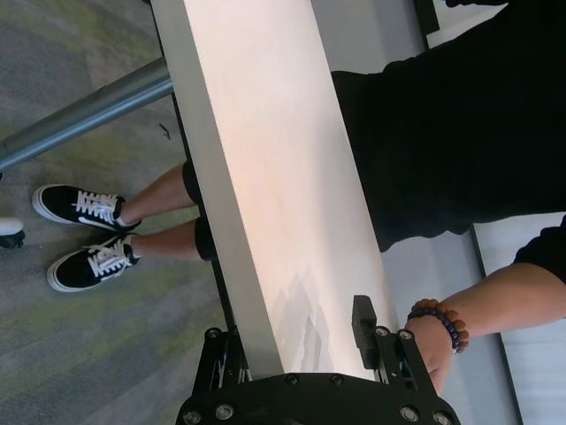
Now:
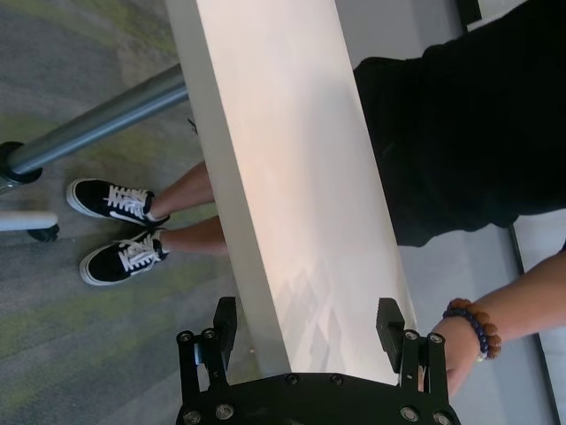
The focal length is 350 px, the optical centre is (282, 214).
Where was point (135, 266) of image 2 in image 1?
[106, 272]
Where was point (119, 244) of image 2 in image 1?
[89, 250]
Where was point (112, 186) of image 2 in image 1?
[81, 191]
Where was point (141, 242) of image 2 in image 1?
[112, 247]
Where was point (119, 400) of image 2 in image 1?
[90, 407]
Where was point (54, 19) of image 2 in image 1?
[18, 23]
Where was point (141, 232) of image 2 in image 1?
[112, 237]
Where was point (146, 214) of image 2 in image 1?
[116, 219]
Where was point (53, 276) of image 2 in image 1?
[19, 283]
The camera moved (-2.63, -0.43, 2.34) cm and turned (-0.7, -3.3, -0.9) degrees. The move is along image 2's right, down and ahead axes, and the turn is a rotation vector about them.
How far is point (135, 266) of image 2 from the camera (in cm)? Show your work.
Match in image 1: (106, 272)
Lens distortion: small
Without the rotation = (106, 272) rotated by (0.7, 3.3, 0.9) degrees = (130, 264)
Parallax in x = 130 - 135 = -5 px, too small to triangulate
Depth by eye ~ 93.7 cm
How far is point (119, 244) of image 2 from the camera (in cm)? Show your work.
Match in image 1: (89, 250)
Lens distortion: small
Without the rotation = (89, 250) rotated by (0.7, 3.3, 0.9) degrees = (114, 242)
Parallax in x = 114 - 119 = -5 px, too small to triangulate
Depth by eye ~ 93.6 cm
